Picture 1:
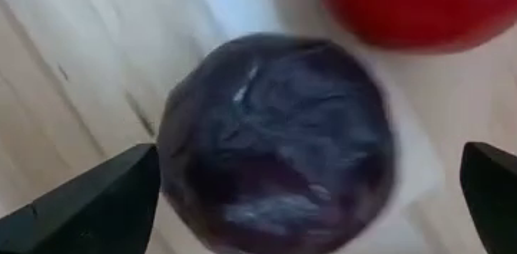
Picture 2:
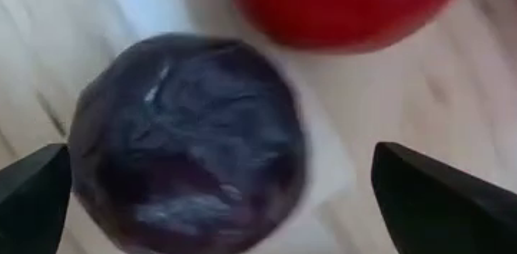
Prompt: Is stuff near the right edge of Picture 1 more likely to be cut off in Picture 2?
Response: no

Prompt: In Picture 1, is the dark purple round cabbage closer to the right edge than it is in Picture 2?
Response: yes

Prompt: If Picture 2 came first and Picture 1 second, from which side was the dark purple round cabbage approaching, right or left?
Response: left

